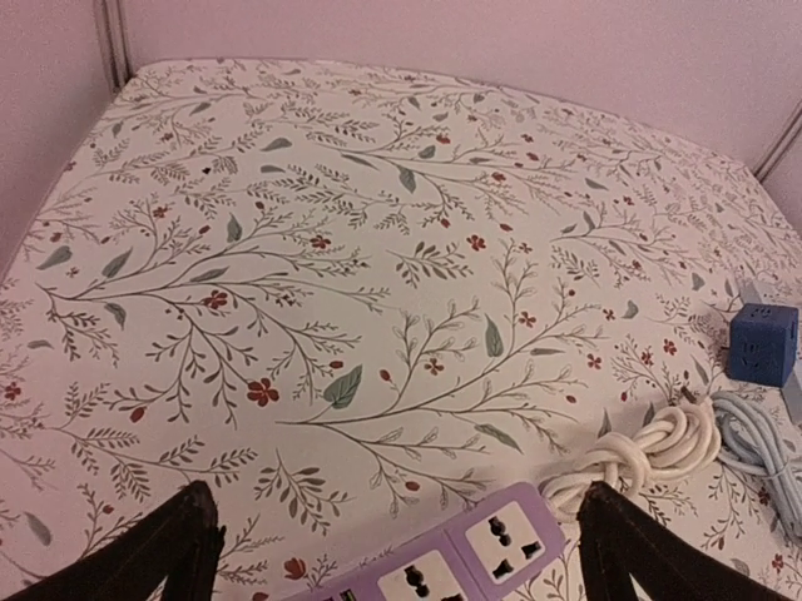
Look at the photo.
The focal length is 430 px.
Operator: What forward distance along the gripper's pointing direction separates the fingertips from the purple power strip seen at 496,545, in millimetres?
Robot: ~54 mm
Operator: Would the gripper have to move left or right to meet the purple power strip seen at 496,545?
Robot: Right
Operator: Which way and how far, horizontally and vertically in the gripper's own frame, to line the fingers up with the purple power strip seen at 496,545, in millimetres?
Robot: 49 mm right and 105 mm down
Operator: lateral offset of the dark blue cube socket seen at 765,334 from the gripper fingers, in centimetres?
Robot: 31.6 cm right
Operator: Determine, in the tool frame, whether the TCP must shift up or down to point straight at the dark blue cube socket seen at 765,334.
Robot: Down
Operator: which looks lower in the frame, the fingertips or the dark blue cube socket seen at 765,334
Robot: The fingertips
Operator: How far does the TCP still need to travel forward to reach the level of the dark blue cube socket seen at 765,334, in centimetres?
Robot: ~17.3 cm
